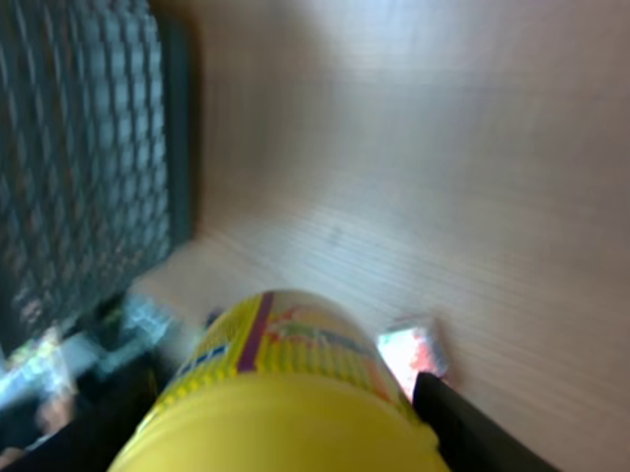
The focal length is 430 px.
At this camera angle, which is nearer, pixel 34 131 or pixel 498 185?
pixel 498 185

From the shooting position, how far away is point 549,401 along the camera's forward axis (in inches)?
13.72

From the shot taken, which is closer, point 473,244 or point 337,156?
point 473,244

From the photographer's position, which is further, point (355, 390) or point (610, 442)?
point (610, 442)

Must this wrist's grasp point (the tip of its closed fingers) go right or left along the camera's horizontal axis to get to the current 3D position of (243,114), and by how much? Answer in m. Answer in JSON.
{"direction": "left", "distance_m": 0.073}

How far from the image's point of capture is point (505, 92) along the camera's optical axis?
0.982ft

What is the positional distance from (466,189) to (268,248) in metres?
0.249

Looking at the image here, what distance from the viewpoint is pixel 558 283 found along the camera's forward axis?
1.040ft

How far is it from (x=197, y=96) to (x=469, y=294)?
376 millimetres

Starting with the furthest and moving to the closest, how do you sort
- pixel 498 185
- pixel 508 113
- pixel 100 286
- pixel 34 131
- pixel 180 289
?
pixel 180 289
pixel 100 286
pixel 34 131
pixel 498 185
pixel 508 113

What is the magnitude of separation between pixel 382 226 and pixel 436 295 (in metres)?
0.078

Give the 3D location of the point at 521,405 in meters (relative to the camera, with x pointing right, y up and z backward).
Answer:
(0.172, -0.142, -0.364)

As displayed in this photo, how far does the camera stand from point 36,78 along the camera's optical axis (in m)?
0.358

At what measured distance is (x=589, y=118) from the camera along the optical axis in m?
0.275

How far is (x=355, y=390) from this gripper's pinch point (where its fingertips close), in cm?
3.6

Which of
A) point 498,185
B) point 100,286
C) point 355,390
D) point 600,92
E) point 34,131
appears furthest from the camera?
point 100,286

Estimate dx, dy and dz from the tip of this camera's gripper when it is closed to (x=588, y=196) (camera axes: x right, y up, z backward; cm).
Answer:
(18.5, 6.1, -19.4)

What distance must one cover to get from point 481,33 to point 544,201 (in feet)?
0.406

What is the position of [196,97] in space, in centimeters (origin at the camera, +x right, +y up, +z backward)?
(-14.5, 16.8, -50.8)

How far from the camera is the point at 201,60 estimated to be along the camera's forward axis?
0.483 m

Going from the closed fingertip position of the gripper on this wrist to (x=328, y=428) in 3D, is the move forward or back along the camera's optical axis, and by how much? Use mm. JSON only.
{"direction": "back", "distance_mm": 40}

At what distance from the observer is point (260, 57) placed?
1.396 ft

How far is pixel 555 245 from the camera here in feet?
1.019

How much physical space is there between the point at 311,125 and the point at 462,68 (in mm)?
150

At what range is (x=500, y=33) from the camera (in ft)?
0.952

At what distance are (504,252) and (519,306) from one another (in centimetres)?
4.4

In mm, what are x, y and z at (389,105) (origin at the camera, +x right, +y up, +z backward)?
(61, 108, -356)
